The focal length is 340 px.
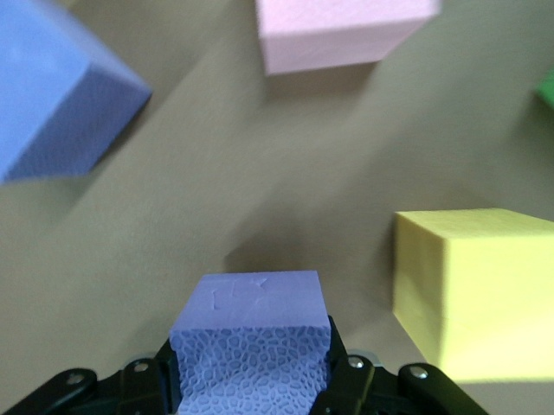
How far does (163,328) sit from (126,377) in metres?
0.099

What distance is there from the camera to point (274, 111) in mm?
181

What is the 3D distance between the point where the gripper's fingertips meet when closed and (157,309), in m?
0.072

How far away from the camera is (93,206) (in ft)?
0.623

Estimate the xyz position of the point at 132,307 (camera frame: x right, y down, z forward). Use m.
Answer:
(-0.088, 0.059, 0.199)

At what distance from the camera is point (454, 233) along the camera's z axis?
0.139 metres

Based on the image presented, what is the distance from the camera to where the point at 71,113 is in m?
0.134

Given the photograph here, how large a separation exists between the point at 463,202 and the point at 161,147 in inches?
6.79

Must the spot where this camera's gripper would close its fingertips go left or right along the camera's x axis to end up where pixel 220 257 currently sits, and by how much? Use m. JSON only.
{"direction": "left", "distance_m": 0.023}

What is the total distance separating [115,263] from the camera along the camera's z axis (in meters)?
0.195

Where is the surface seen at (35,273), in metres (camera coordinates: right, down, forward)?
(-0.144, 0.038, 0.196)

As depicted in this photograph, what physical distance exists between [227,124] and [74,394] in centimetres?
13.5

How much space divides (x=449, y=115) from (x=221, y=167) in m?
0.128

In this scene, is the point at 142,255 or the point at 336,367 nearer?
the point at 336,367

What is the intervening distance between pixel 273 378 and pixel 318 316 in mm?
28

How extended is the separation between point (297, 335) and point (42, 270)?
6.49 inches

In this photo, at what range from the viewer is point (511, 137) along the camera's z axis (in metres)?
0.182

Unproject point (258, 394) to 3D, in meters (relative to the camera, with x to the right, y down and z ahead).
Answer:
(-0.008, 0.068, 0.121)

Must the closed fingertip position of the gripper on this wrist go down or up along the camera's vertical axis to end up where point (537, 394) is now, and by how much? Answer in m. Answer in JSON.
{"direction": "down", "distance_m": 0.057}

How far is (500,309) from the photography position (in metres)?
0.136

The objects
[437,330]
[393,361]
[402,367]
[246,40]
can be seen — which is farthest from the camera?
[393,361]

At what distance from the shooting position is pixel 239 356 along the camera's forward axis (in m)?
0.121

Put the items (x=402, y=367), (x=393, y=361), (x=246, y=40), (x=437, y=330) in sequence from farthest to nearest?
(x=393, y=361) → (x=246, y=40) → (x=437, y=330) → (x=402, y=367)

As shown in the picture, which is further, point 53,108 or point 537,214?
point 537,214

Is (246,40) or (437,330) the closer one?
(437,330)

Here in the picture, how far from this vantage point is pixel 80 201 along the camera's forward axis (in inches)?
7.45

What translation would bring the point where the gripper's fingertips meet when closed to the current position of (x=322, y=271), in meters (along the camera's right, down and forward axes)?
(0.036, -0.023, 0.032)
